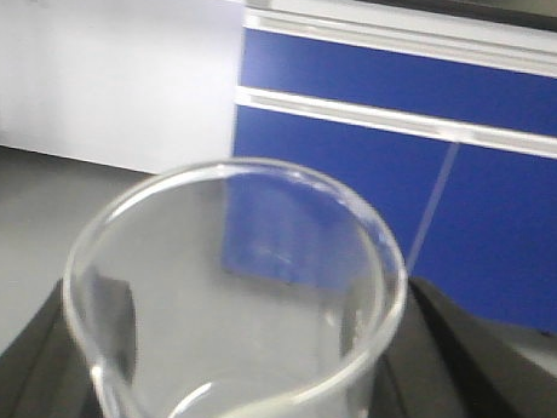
(1) How far apart, point to point, are the surface at x=143, y=52 and the surface at x=500, y=205 in meters? Reply in plain English.
Solution: In the real scene, the surface at x=143, y=52 and the surface at x=500, y=205 are separated by 0.860 metres, point to point.
(2) what depth is the surface at x=143, y=52 at
Measure in meters. Reply in plain English.
Solution: The image puts the surface at x=143, y=52 at a depth of 1.409 metres.
(3) Estimate how far from the lens the surface at x=429, y=26 is. Measure in meters. Reply in plain English.
Solution: The surface at x=429, y=26 has a depth from the camera of 0.937 metres.
(4) Give the depth of the surface at x=500, y=205 relative to the camera. Measure in meters. Reply in plain English.
Solution: The range from the camera to the surface at x=500, y=205 is 1.141 metres.
